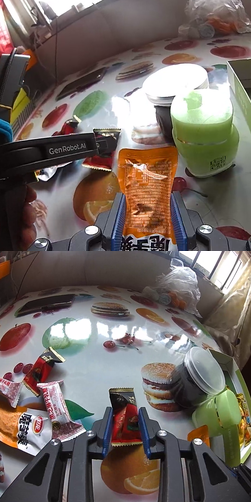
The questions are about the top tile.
Depth to the dark jar at (164,118), please. In inches, please.

7.1

Find the depth of the spot at (22,157). In inches, please.

3.5

How far away does the spot at (56,78) sit from the point where this was shot (inches)?

27.3

Depth estimate for the spot at (183,125), please. In inches, please.

4.4

Estimate depth: the spot at (28,70). In inches, please.

24.5

